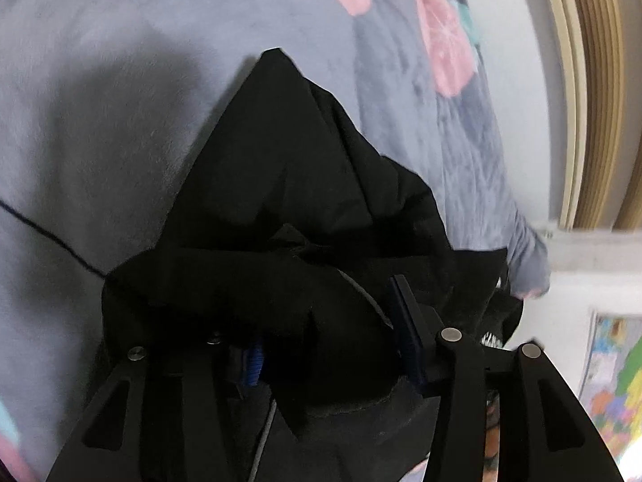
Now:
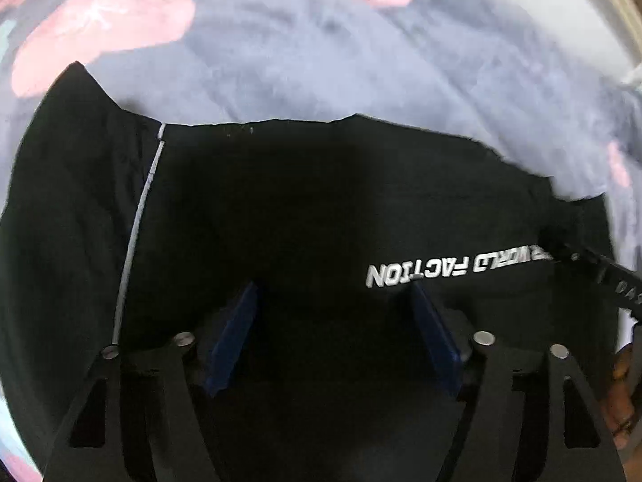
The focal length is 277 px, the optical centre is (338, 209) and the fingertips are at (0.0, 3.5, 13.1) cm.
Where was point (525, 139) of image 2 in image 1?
[456, 224]
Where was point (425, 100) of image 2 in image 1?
[434, 175]
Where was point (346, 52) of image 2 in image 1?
[416, 113]
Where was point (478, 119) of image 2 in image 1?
[444, 197]
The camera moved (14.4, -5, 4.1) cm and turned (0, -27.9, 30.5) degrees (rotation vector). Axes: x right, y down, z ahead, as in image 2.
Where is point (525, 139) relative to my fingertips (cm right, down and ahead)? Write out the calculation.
Same point in image 1: (456, 224)
Lens distortion: too large to triangulate
Depth by eye: about 25.1 cm
Right of the camera: about 20.9 cm
Down from the camera: about -7.8 cm
From the fingertips = (right, down, depth) - fingertips = (20.9, -7.8, 25.1) - (0.0, 3.5, 13.1) = (20.9, -11.3, 12.0) cm
Between the fingers? no
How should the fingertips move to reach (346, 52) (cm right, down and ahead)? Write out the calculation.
Same point in image 1: (416, 113)
Lens distortion: significant, but it mostly cancels in the depth
Without the rotation = (416, 113) rotated by (0, 27.9, -30.5) degrees = (506, 16)
Shift in x = 506 - 346 = 160 px
Pixels from centre = 506 - 338 = 168 px
Depth = (focal length * move right - pixels from centre * move ahead) / shift = (277 * 14.4 - 168 * 4.1) / 160 = (3988.8 - 688.8) / 160 = 3300 / 160 = 20.6 cm
Right of the camera: about 0.6 cm
Down from the camera: about -13.2 cm
From the fingertips = (right, down, depth) - fingertips = (0.6, -13.2, 20.6) - (0.0, 3.5, 13.1) = (0.6, -16.7, 7.5) cm
Between the fingers? no
